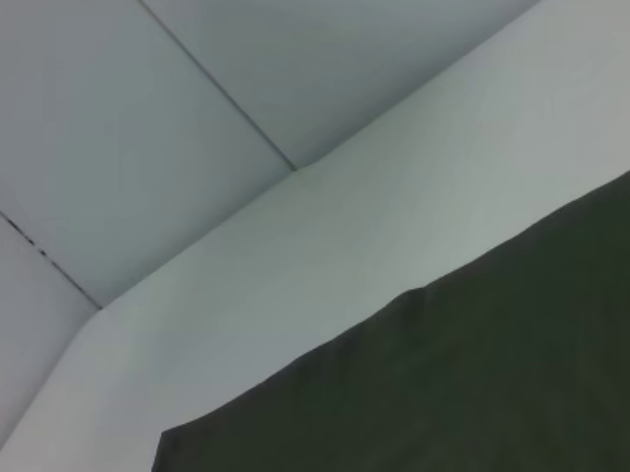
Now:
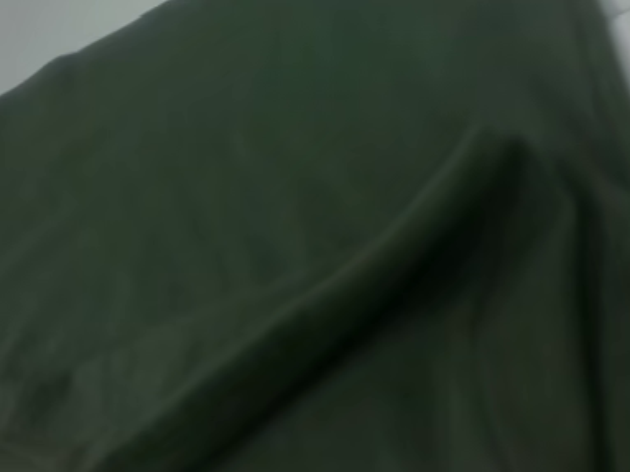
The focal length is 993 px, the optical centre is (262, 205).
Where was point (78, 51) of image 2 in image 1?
[423, 287]
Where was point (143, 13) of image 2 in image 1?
[484, 252]
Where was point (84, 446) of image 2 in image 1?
out of view
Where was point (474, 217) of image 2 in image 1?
out of view
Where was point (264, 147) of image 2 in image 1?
[608, 363]
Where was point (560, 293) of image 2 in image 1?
out of view
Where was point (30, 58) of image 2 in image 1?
[380, 294]
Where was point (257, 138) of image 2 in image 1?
[601, 356]
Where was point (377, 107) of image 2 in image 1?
out of view
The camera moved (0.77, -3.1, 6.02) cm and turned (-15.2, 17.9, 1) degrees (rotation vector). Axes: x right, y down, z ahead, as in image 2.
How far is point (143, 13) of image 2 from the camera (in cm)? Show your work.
In image 1: (484, 252)
Lens distortion: small
With the camera's turn undone = (484, 252) rotated by (15.2, -17.9, -1) degrees = (168, -17)
Shift in y = -17 - 13 = -30 px
Pixels from centre = -17 - 205 = -222 px
Depth = (focal length * move down - pixels from centre * move ahead) / shift = (993 * (-3.1) - (-222) * 6.02) / (-30) = (-3078.3 - (-1336.44)) / (-30) = -1741.86 / (-30) = 58.1 cm
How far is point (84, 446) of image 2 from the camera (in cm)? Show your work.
In image 1: out of view, so can't triangulate
Estimated depth ≈ 36.3 cm
